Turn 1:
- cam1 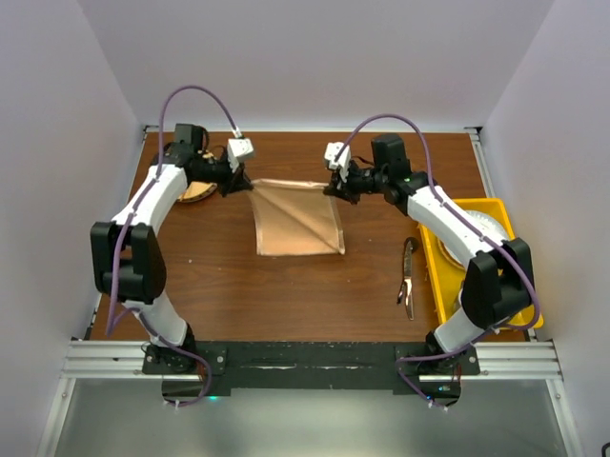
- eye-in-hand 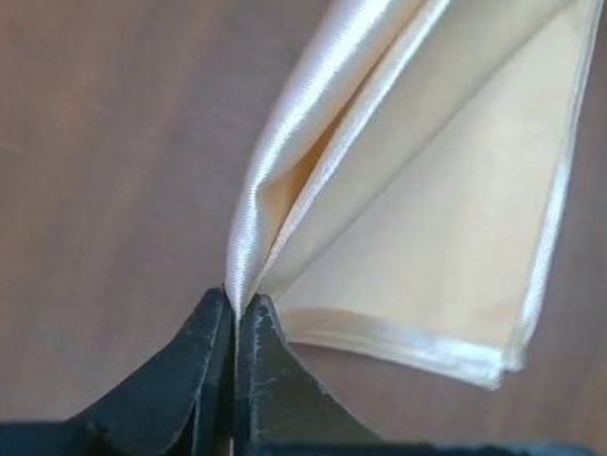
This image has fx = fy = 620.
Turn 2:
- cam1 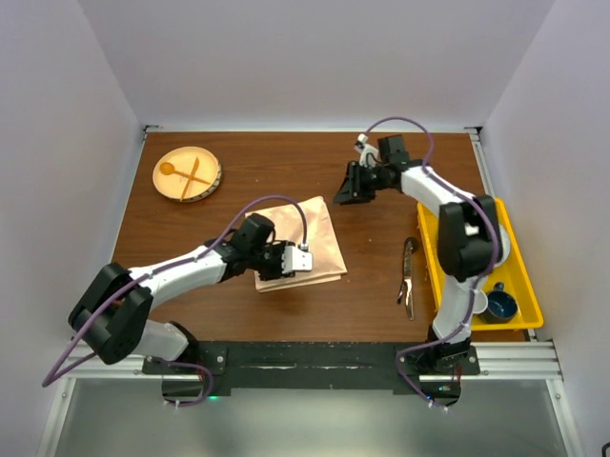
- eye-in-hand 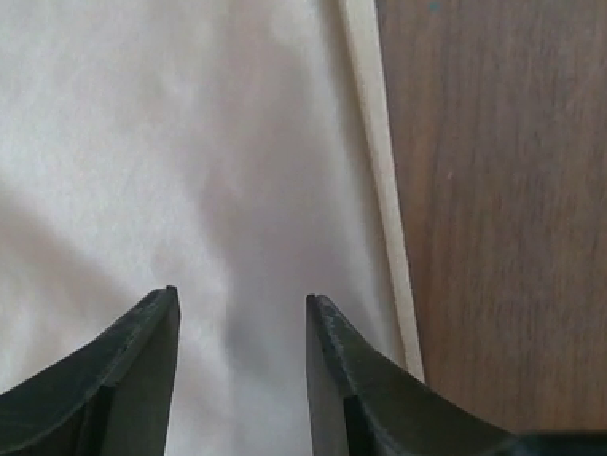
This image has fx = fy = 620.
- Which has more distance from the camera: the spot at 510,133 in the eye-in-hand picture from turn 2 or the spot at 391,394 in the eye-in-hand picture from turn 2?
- The spot at 510,133 in the eye-in-hand picture from turn 2
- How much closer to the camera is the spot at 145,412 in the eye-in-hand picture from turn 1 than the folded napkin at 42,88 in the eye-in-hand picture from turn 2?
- 11.2 cm
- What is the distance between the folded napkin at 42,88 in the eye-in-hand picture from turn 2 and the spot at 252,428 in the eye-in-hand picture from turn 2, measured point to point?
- 12.6 cm
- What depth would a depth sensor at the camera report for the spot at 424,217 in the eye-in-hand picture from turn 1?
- 30.0 cm
